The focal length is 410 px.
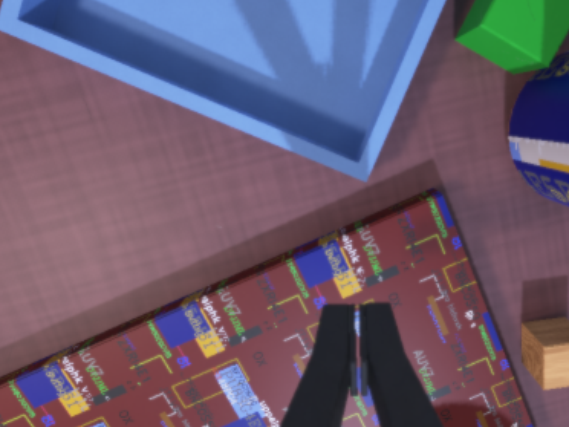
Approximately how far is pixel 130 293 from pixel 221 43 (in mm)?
113

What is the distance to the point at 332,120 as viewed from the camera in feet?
0.546

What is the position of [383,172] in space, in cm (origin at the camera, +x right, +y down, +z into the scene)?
(4.3, -1.8, 17.2)

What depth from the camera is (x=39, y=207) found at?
19.1cm

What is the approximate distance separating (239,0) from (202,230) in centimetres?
9.4

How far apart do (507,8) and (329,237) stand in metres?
0.108

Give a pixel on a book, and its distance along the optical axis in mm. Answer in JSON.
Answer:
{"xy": [251, 358], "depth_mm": 184}

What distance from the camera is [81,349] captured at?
191 mm

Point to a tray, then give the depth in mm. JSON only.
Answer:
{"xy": [247, 17], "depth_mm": 161}

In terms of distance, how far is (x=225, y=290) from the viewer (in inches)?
7.01

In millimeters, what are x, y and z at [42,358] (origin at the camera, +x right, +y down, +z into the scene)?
(-104, 64, 208)

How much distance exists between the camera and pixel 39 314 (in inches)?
7.99

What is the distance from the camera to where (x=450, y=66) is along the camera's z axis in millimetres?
159

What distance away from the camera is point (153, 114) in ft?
0.579

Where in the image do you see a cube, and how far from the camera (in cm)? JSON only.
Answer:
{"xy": [555, 352], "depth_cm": 16.2}

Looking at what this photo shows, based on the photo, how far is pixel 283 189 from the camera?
0.586ft
